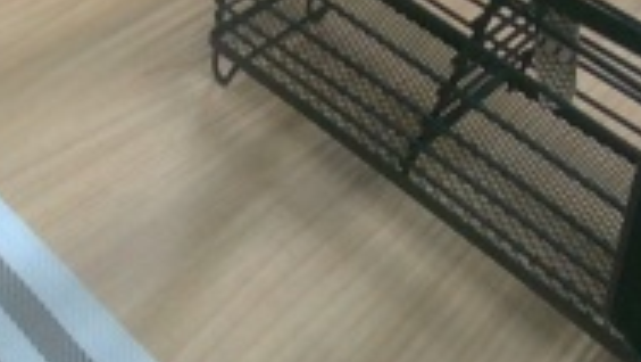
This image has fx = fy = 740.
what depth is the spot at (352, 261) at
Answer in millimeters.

277

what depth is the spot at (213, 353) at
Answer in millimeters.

244

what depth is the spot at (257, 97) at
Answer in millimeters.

315

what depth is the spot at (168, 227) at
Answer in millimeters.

269

